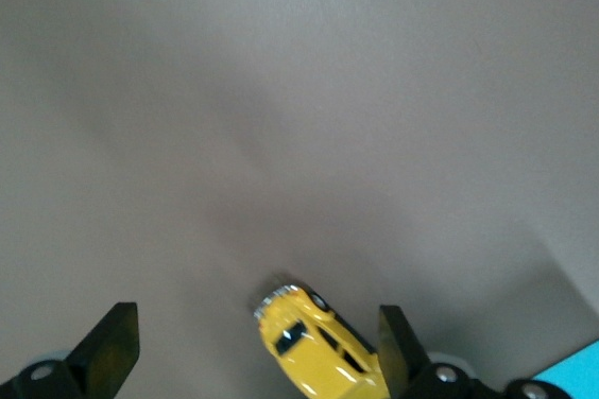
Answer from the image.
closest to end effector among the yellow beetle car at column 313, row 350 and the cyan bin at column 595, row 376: the yellow beetle car
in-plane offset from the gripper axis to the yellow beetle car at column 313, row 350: right: 2.7 cm, down: 6.5 cm
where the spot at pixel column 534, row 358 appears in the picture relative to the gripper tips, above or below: below
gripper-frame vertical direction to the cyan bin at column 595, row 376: down
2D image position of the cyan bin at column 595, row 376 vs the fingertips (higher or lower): lower
